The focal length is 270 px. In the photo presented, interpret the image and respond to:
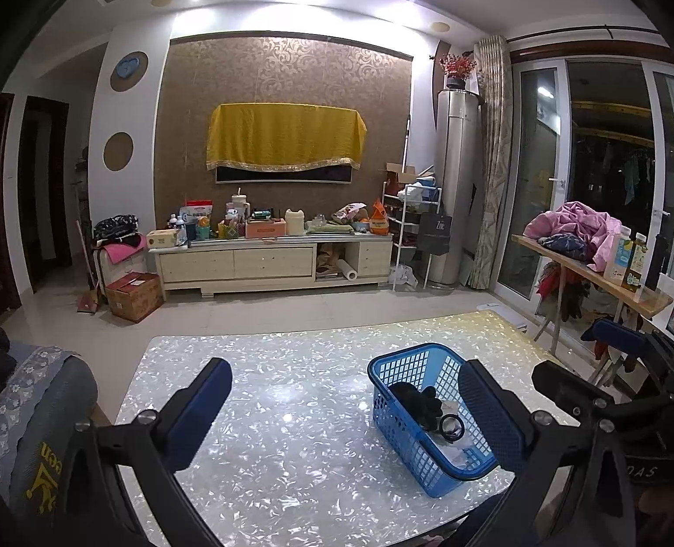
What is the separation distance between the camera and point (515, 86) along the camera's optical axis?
1.548 meters

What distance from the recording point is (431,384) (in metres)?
0.494

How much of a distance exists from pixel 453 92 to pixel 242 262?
212.7 cm

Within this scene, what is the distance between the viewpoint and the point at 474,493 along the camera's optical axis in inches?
11.26

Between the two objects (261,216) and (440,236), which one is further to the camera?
(440,236)

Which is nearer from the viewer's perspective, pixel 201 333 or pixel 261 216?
pixel 201 333

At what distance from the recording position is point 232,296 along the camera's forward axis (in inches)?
71.23

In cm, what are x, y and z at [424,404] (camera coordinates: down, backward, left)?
(20.7, -37.0, -13.7)

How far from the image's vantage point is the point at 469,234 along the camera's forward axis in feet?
7.276

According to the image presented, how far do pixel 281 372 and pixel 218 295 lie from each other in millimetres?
1415

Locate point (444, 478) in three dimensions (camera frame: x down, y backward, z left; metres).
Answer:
(0.272, -0.257, -0.142)

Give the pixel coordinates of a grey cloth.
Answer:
[41,425]

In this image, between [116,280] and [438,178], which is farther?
[438,178]

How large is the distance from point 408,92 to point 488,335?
2.170 m

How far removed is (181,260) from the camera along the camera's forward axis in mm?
1585

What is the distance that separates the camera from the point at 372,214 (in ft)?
7.142

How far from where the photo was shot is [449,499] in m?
0.285

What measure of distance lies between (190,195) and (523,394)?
2.236 metres
